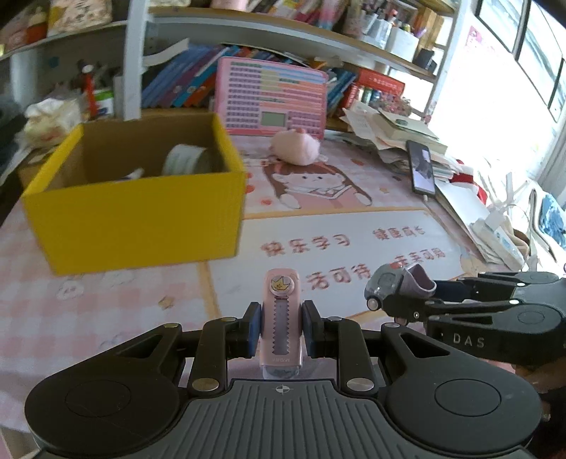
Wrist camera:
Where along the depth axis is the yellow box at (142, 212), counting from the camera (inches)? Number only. 9.0
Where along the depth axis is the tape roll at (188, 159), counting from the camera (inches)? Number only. 13.0
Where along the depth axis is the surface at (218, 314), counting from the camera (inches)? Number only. 10.2
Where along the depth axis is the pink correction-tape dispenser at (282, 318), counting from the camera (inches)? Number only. 5.3
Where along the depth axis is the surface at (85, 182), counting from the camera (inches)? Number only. 13.5
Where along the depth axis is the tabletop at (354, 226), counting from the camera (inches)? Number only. 16.9
